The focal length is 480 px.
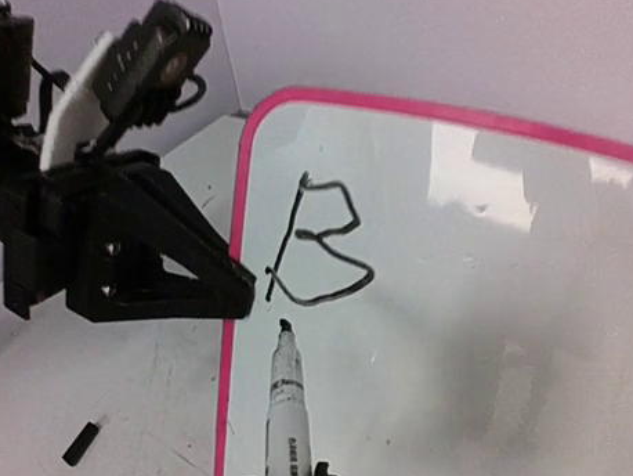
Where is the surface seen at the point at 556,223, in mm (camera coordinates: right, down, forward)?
(72, -5, 131)

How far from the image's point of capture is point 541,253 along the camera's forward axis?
0.14 m

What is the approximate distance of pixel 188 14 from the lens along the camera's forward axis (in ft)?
0.55

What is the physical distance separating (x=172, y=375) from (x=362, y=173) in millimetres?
313

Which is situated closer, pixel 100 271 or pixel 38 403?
pixel 100 271

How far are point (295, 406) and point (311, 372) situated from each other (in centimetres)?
8.2

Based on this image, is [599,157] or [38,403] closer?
[599,157]

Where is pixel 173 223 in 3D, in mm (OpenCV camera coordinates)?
(-58, -6, 189)

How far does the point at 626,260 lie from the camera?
0.401 feet

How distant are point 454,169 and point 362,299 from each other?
5.6 centimetres

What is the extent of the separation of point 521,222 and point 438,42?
1.547 ft

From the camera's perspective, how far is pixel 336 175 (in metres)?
0.16

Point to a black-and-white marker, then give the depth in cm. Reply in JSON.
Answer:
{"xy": [285, 431], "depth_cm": 9.6}

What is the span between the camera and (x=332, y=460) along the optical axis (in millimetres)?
189

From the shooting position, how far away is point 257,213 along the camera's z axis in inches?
7.15

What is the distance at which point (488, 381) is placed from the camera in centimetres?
15.0

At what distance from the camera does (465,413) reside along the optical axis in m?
0.16

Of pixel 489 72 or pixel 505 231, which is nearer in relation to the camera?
pixel 505 231
